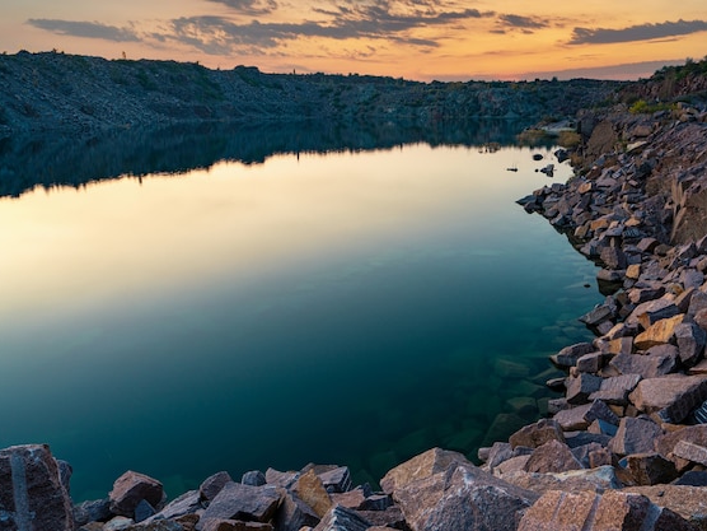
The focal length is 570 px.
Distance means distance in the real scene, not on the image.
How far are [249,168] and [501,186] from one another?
2340 cm

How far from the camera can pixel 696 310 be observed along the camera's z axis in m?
11.1

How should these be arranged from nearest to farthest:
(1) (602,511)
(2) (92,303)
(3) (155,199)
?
(1) (602,511), (2) (92,303), (3) (155,199)

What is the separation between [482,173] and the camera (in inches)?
1718

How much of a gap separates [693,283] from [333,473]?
10002mm

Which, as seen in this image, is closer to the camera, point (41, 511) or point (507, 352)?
point (41, 511)

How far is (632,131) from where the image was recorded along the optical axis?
111ft

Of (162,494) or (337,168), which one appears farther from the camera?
(337,168)

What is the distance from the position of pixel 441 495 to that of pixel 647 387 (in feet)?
17.5

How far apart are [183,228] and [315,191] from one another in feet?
39.9

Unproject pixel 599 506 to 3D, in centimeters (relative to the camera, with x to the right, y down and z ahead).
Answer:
(146, 142, 336)

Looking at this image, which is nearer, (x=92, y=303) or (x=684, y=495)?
(x=684, y=495)

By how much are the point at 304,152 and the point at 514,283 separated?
48398mm

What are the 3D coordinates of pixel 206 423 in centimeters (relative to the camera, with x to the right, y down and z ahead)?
(-274, 295, 1080)

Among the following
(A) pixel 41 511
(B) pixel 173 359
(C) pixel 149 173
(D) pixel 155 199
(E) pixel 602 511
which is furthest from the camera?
(C) pixel 149 173

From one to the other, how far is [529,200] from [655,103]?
87.6 ft

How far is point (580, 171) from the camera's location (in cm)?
3560

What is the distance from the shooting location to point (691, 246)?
15339mm

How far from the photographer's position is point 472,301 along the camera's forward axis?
54.0 ft

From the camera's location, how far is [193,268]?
21.3 meters

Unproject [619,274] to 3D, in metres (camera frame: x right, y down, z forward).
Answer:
(8.09, 0.27, 17.23)

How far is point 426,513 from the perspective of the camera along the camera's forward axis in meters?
4.67

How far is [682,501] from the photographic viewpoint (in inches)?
173
